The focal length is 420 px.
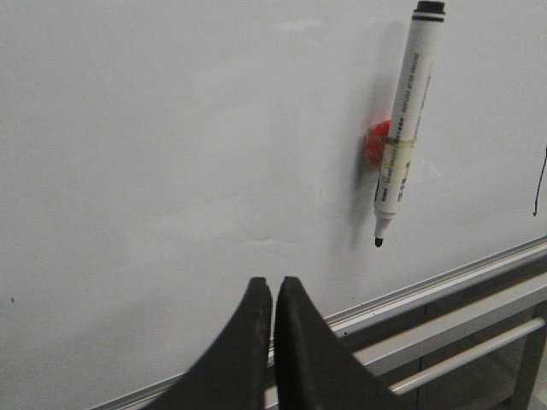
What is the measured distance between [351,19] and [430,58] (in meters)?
0.045

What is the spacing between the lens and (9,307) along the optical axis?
20.6 cm

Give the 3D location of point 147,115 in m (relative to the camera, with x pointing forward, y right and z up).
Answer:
(0.198, -0.059, 0.034)

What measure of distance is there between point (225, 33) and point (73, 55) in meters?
0.066

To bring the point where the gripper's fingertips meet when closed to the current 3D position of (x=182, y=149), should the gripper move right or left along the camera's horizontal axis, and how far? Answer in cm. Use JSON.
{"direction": "left", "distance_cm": 4.5}

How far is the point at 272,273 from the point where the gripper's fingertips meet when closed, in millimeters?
144

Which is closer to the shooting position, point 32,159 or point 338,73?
point 32,159

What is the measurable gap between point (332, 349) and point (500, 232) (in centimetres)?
30.0

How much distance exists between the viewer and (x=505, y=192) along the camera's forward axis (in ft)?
1.032

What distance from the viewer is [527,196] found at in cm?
32.6

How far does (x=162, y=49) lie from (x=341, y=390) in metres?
0.167

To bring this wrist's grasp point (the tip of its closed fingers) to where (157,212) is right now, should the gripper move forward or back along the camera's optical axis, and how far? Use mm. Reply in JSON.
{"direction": "forward", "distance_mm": 101}

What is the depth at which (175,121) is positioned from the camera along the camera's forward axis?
204mm

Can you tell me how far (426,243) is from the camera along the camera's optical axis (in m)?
0.301

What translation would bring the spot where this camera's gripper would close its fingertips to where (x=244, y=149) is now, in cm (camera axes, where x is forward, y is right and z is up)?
(10.6, -1.5, 5.3)

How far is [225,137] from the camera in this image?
21.6 centimetres

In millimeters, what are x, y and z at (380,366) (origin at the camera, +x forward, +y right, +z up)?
(328, 82, -138)

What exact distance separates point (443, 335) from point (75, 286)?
27.3 cm

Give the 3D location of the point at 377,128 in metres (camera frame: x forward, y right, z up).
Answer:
(0.237, 0.058, 0.033)

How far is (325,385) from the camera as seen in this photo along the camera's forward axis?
6.8cm

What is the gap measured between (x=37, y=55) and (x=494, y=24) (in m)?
0.246

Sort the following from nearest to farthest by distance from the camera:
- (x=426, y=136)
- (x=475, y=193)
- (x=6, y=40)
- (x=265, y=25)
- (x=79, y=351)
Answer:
(x=6, y=40) → (x=265, y=25) → (x=79, y=351) → (x=426, y=136) → (x=475, y=193)

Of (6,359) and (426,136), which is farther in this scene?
(426,136)

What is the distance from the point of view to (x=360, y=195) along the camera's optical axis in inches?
10.28

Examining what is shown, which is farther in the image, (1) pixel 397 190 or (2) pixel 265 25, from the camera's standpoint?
(1) pixel 397 190

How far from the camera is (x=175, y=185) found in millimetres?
216

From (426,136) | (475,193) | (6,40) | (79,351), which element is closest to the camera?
(6,40)
